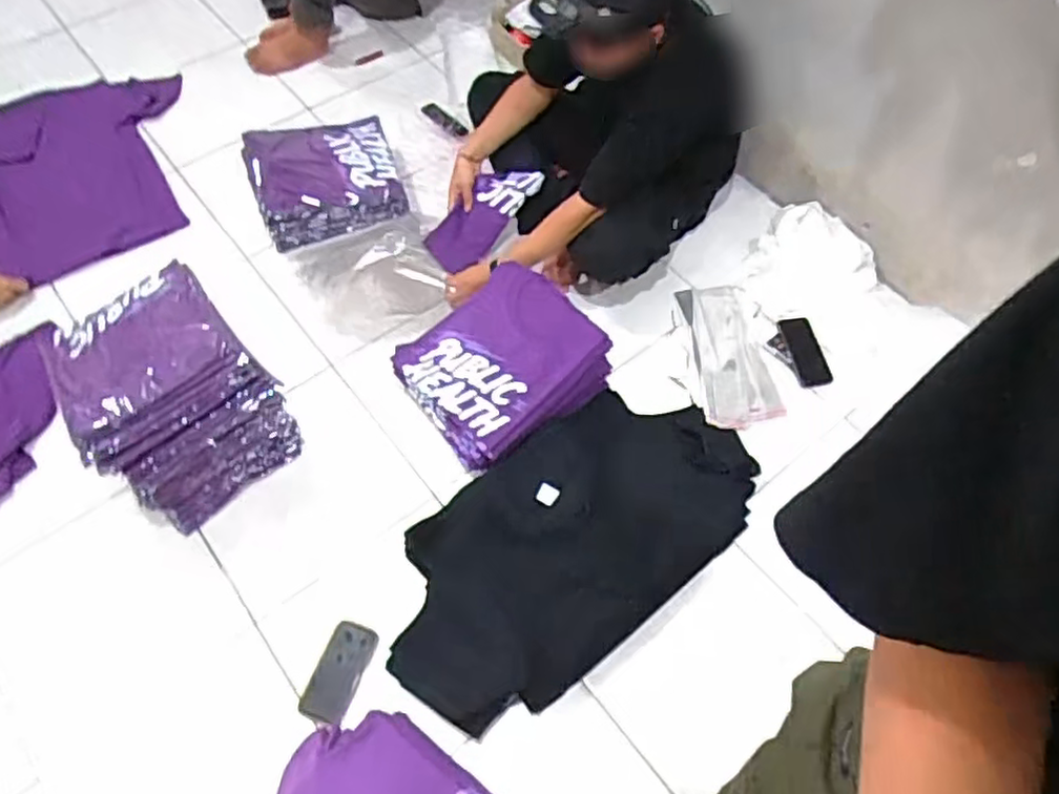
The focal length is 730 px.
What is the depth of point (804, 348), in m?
1.64
